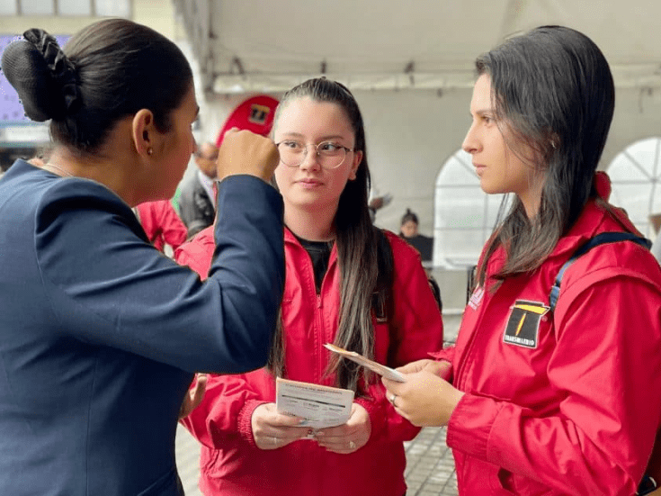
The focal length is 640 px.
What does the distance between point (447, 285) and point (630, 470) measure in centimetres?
655

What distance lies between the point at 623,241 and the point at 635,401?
0.28 metres

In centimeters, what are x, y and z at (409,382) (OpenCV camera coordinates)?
(16, 27, 129)

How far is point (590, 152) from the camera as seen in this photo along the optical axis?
1225mm

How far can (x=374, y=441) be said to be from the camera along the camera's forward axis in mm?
1610

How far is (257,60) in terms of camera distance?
21.5ft

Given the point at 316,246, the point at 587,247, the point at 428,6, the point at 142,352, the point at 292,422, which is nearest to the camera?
the point at 142,352

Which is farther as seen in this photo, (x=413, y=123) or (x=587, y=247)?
(x=413, y=123)

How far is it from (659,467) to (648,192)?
730 centimetres

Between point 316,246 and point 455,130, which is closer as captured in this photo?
point 316,246

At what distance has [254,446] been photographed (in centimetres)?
157

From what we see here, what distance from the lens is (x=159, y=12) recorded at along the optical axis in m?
15.8

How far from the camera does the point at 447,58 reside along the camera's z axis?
6746mm

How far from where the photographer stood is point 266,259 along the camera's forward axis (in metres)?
0.97

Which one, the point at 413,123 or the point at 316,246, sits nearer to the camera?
the point at 316,246

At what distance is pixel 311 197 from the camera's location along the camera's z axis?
1720mm

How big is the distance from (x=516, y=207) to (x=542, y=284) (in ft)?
1.02

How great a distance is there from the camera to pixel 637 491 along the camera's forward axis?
3.75ft

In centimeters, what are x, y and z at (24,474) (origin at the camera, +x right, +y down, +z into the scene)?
(-45, 33, 95)

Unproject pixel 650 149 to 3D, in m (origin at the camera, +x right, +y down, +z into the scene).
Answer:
(3.76, -1.15, 7.54)

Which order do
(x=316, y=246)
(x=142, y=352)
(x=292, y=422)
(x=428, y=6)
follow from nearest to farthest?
1. (x=142, y=352)
2. (x=292, y=422)
3. (x=316, y=246)
4. (x=428, y=6)

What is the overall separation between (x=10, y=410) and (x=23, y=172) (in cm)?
37

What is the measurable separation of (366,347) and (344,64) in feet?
18.2
